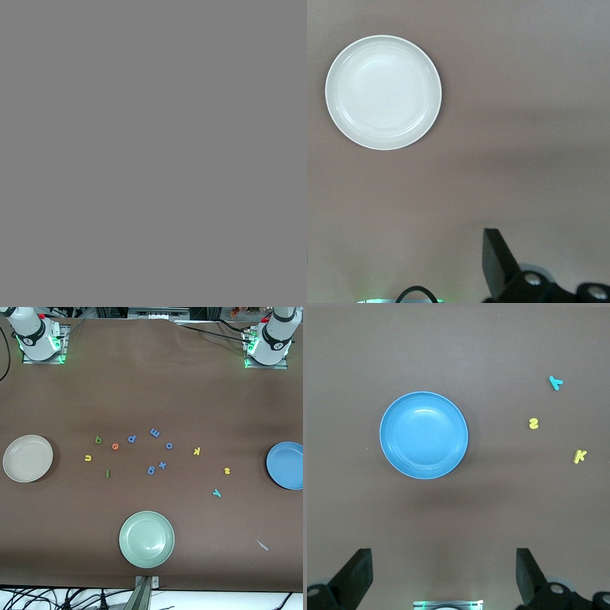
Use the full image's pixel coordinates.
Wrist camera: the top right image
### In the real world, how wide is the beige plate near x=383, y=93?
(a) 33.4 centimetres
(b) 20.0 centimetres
b

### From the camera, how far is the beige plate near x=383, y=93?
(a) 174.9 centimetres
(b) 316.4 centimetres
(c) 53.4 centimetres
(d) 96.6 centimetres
c

